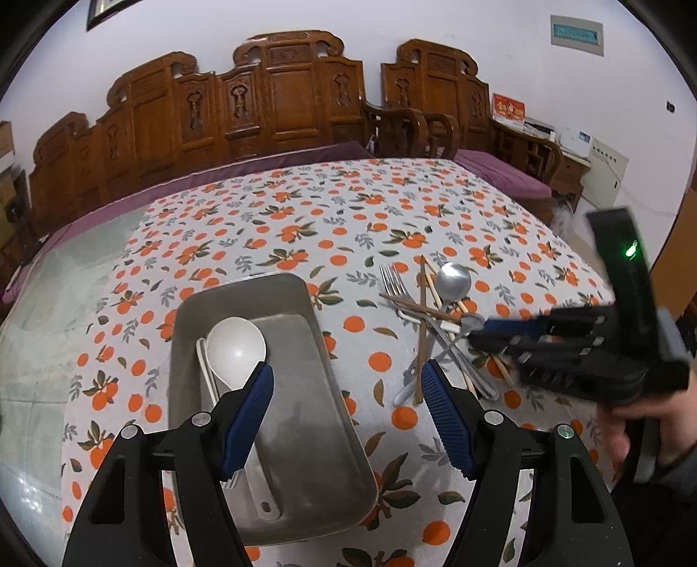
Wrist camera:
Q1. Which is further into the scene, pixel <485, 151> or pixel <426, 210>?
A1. Pixel <485, 151>

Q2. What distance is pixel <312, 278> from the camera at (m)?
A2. 0.314 meters

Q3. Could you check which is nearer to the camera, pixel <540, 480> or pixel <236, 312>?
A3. Pixel <540, 480>

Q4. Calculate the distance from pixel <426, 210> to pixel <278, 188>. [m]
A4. 0.296 meters

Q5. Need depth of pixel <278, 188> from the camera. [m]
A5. 0.504 meters

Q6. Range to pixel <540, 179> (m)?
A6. 1.003 meters

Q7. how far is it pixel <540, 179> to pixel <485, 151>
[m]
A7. 0.439 meters

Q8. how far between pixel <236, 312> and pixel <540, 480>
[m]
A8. 0.261 meters

